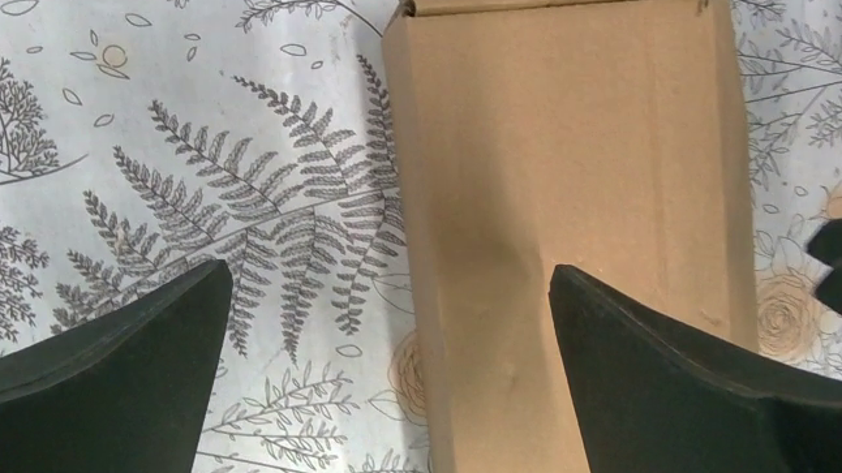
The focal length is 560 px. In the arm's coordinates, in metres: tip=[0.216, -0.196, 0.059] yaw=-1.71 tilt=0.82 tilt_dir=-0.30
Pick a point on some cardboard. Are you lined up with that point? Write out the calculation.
Cardboard: at (570, 102)
Going straight down, the gripper lands at: (369, 246)
Error right in the picture: about 0.051 m
Error up in the picture: about 0.047 m
Picture right, in the arm's axes = (cos(yaw), sin(yaw)) = (cos(-1.71), sin(-1.71)) = (-0.139, -0.990)
Picture up, in the arm's axes = (-sin(yaw), cos(yaw)) = (0.990, -0.139)
Move = error right * picture right + error up * picture up = 0.051 * (-0.139, -0.990) + 0.047 * (0.990, -0.139) = (0.039, -0.057) m
New position = tip + move = (0.216, -0.196) + (0.039, -0.057) = (0.255, -0.253) m
Length of the move = sqrt(0.039^2 + (-0.057)^2) = 0.069 m
Lined up (within 0.02 m)? 0.069 >= 0.02, so no
